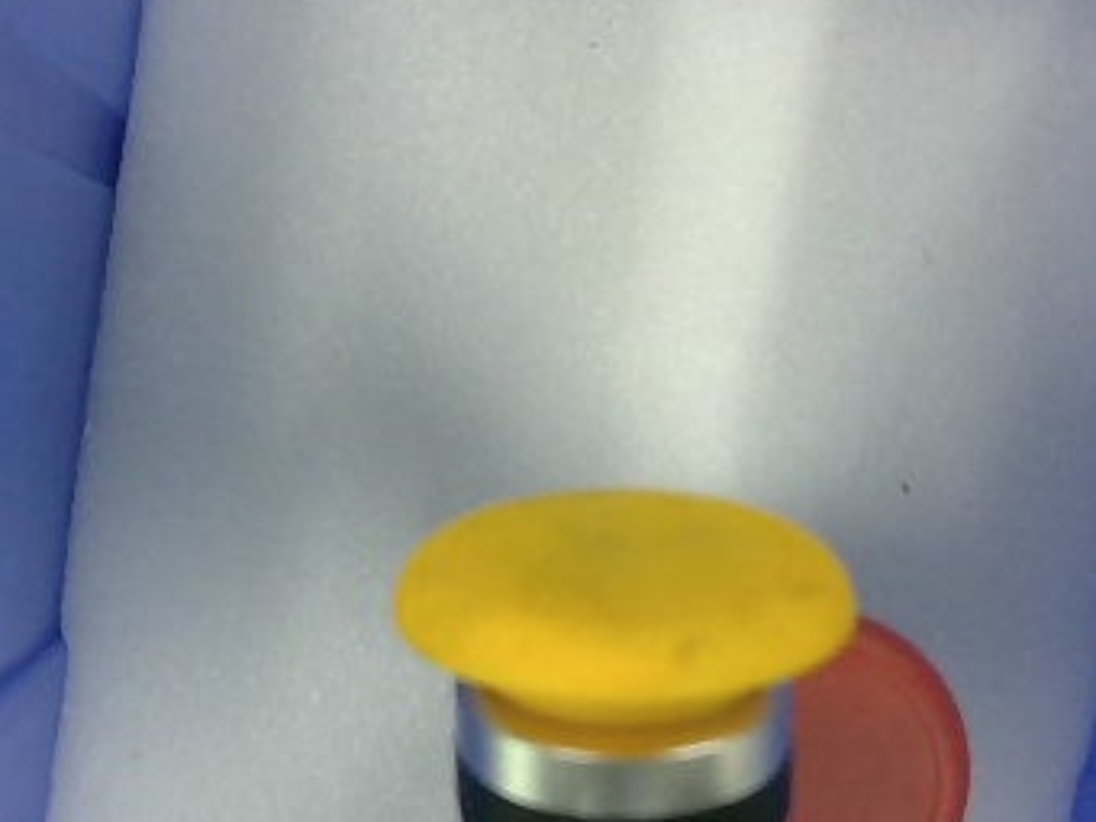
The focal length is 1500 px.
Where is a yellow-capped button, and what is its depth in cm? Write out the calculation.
Position in the image: (614, 604)
Edges: (398, 609), (855, 609)
Apparent size = 855 − 398 = 457 px
Physical size ≈ 4.3 cm
Distance = focal length × physical size ÷ apparent size = 1500 × 4.3 ÷ 457 = 14.1 cm
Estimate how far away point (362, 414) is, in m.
0.24
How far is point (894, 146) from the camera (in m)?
0.24
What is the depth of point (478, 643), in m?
0.13
